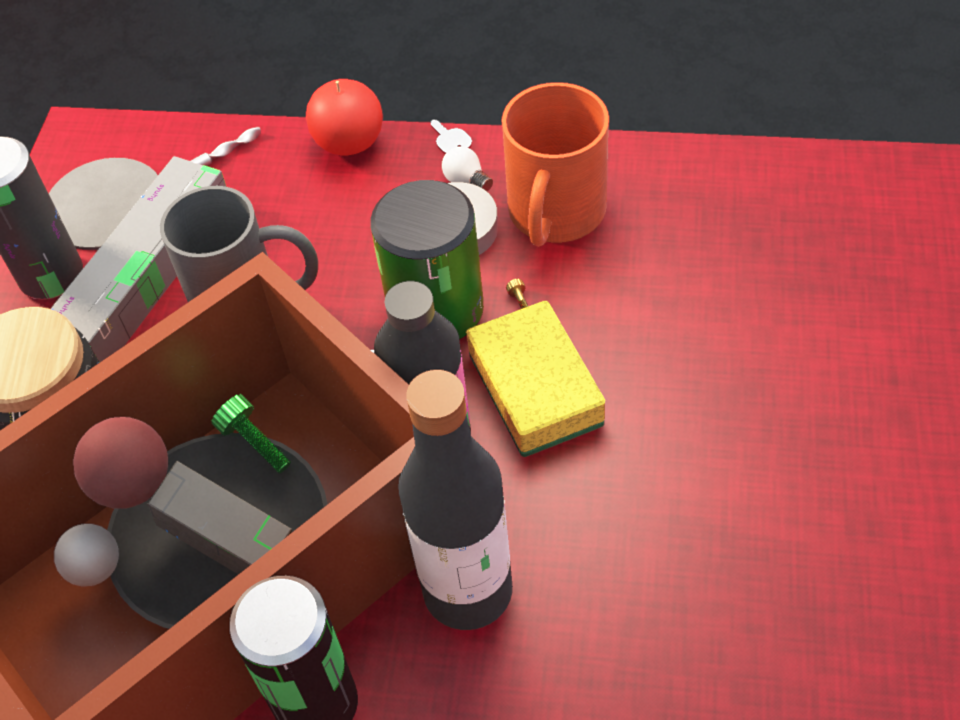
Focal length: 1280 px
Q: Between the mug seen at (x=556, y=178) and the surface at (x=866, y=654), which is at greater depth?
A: mug seen at (x=556, y=178)
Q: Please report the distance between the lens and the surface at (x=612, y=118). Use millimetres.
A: 2323
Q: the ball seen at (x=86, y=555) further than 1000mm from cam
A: No
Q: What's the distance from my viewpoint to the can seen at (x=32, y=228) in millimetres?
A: 953
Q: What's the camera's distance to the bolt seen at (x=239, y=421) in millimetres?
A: 880
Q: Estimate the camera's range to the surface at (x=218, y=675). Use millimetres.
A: 757
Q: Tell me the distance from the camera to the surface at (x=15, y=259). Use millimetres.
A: 973
